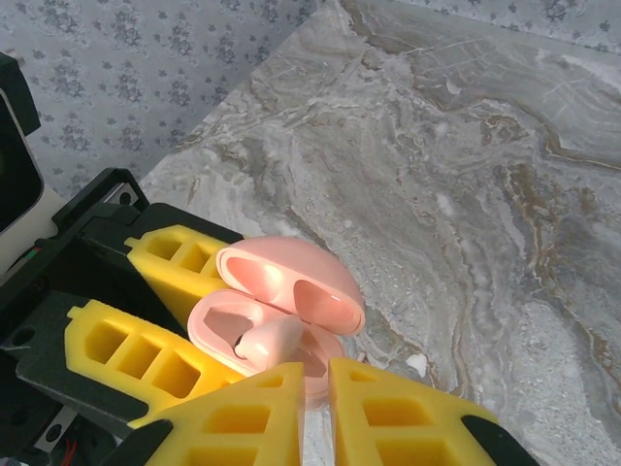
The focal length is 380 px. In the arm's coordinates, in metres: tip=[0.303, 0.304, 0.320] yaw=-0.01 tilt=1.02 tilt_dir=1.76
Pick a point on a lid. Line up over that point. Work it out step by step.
Lid: pixel (289, 274)
Spot straight below the gripper: (326, 382)
Error right in the image ≈ -0.005 m
Error up in the image ≈ 0.026 m
Image right, in the arm's axes = (cos(yaw), sin(yaw)) = (cos(-0.01), sin(-0.01)) = (1.000, -0.010)
Image up, in the arm's axes = (-sin(yaw), cos(yaw)) = (0.010, 1.000)
Move = error right · image right + error up · image up = -0.005 · (1.000, -0.010) + 0.026 · (0.010, 1.000) = (-0.005, 0.026) m
Target = tip + move = (0.303, 0.304) + (-0.005, 0.026) = (0.298, 0.330) m
Length of the move = √((-0.005)² + 0.026²) = 0.026 m
Lined up before moving (within 0.02 m)? 0.026 ≥ 0.02, so no
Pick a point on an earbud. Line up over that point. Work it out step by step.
Earbud: pixel (268, 345)
Spot straight below the gripper: (326, 382)
Error right in the image ≈ -0.014 m
Error up in the image ≈ 0.009 m
Image right, in the arm's axes = (cos(yaw), sin(yaw)) = (cos(-0.01), sin(-0.01)) = (1.000, -0.010)
Image up, in the arm's axes = (-sin(yaw), cos(yaw)) = (0.010, 1.000)
Move = error right · image right + error up · image up = -0.014 · (1.000, -0.010) + 0.009 · (0.010, 1.000) = (-0.014, 0.009) m
Target = tip + move = (0.303, 0.304) + (-0.014, 0.009) = (0.289, 0.313) m
Length of the move = √((-0.014)² + 0.009²) = 0.017 m
Lined up before moving (within 0.02 m)? 0.017 < 0.02, so yes
